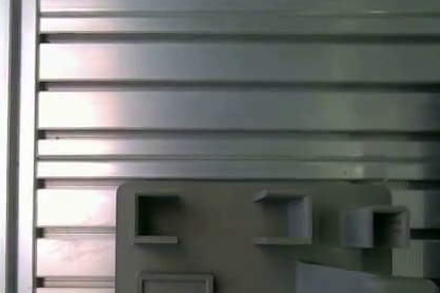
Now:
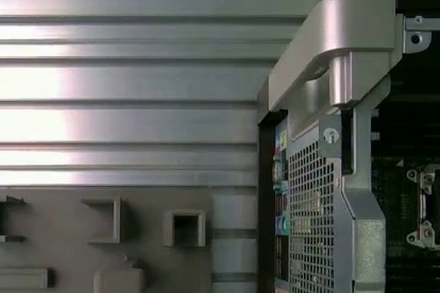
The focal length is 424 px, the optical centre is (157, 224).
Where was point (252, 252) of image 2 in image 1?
[439, 254]
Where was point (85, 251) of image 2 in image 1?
[250, 253]
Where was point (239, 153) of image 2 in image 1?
[419, 143]
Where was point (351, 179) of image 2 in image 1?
out of view
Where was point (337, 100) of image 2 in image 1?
out of view
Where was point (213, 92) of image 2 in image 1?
[389, 74]
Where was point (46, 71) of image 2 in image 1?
[198, 49]
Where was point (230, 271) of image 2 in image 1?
[410, 276]
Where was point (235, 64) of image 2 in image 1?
[414, 41]
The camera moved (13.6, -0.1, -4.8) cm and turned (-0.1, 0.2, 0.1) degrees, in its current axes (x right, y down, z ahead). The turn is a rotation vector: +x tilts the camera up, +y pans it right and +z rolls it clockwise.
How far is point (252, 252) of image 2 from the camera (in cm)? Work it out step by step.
Match in image 1: (439, 254)
Lens distortion: small
With the camera's turn undone = (439, 254) rotated by (0.1, -0.2, -0.1) degrees = (437, 253)
Shift in x = 437 - 252 = 185 px
Pixels from centre = 437 - 157 = 280 px
Depth = (focal length * move right - pixels from centre * move ahead) / shift = (424 * 13.6 - 280 * (-4.8)) / 185 = (5766.4 - (-1344)) / 185 = 7110.4 / 185 = 38.4 cm
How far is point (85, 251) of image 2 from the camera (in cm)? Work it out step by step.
Match in image 1: (250, 253)
Lens distortion: small
With the camera's turn undone = (250, 253) rotated by (0.1, -0.2, -0.1) degrees = (248, 252)
Shift in x = 248 - 85 = 163 px
Pixels from centre = 248 - 157 = 91 px
Depth = (focal length * move right - pixels from centre * move ahead) / shift = (424 * 13.6 - 91 * (-4.8)) / 163 = (5766.4 - (-436.8)) / 163 = 6203.2 / 163 = 38.1 cm
